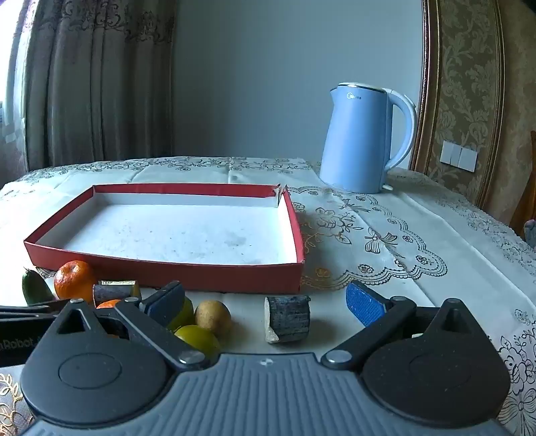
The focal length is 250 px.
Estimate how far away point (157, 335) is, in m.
0.065
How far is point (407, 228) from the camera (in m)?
0.367
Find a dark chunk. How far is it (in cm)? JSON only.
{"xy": [287, 318], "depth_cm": 16.5}
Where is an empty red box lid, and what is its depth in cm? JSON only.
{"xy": [188, 273], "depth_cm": 20.3}
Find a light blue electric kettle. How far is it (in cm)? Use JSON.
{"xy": [364, 141], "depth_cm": 46.7}
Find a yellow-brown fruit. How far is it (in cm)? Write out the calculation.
Position in the image: (212, 318)
Opposite edges: (197, 306), (231, 327)
Apparent span = sqrt((231 - 197)^2 + (327 - 306)^2) = 40 px
Physical span: about 2.9 cm
Distance = focal length * physical span / apparent span = 250 * 2.9 / 40 = 18.1 cm
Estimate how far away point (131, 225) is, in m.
0.308
